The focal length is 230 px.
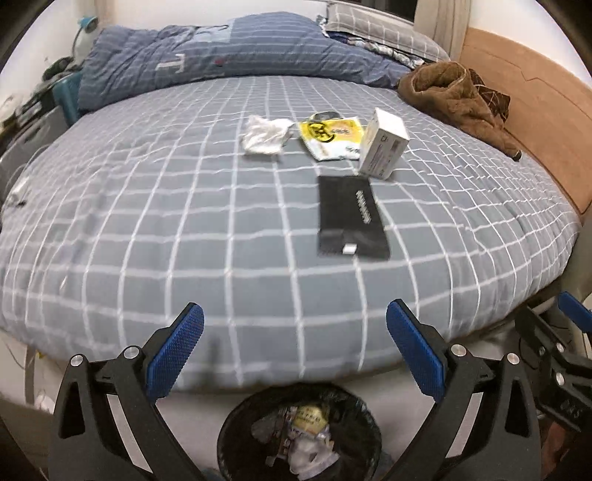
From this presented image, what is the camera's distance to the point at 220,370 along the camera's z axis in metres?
0.144

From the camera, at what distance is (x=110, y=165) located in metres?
0.264

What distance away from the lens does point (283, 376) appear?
154mm

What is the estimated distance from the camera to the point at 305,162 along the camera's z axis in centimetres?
27.5

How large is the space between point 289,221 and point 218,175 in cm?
11.6

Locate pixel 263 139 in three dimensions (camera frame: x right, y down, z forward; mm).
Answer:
(-38, -132, 266)

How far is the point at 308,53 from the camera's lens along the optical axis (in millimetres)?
646

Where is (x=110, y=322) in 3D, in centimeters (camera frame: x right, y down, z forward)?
(-15.4, 6.6, 13.5)

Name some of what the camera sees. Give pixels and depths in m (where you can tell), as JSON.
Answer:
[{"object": "brown garment", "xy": [458, 100], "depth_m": 0.469}, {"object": "black-lined trash bin", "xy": [236, 436]}, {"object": "crumpled white tissue", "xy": [264, 138], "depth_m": 0.266}, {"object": "black flat packet", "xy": [350, 216], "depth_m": 0.200}, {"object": "blue duvet", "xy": [222, 59], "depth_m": 0.618}, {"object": "white box", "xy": [382, 148], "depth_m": 0.235}]

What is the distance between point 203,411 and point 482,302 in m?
0.679

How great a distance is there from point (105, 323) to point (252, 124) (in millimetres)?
289

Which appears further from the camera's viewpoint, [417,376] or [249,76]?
[249,76]

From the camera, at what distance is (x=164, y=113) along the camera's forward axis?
43.0cm

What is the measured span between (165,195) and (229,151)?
0.113m

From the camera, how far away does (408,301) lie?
6.49 inches

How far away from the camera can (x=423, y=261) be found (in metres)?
0.180

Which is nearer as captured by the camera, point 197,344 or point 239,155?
point 197,344

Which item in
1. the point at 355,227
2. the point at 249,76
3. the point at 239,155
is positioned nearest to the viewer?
the point at 355,227
